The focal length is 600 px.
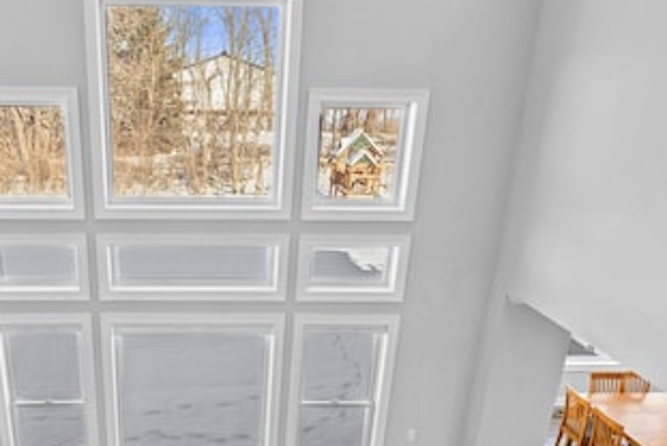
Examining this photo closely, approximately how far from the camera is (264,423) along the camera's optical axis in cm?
530

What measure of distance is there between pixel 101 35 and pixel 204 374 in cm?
595

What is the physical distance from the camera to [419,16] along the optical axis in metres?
4.76

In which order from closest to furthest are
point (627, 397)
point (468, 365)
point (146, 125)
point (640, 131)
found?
point (640, 131)
point (146, 125)
point (468, 365)
point (627, 397)

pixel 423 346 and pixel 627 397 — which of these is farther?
pixel 627 397

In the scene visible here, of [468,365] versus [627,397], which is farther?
[627,397]

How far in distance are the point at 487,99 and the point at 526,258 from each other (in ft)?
4.05

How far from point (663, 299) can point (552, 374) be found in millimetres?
2154

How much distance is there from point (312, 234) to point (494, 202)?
146cm

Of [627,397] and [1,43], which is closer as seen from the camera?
[1,43]

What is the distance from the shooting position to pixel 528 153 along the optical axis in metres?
5.02

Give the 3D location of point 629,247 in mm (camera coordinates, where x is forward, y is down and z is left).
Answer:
(3919, 175, -1628)

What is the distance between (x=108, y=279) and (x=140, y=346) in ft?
20.0

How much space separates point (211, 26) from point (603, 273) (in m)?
3.15

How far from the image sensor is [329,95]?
15.5 ft

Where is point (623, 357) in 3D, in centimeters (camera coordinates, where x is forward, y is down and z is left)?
(389, 81, -162)

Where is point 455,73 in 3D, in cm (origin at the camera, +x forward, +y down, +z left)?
(492, -107, -83)

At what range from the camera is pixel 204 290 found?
16.0 feet

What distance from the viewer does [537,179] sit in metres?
4.92

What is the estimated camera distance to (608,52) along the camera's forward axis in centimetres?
424

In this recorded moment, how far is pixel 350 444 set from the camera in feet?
24.8

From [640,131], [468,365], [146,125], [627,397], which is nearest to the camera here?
[640,131]

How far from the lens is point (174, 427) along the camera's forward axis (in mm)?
7318
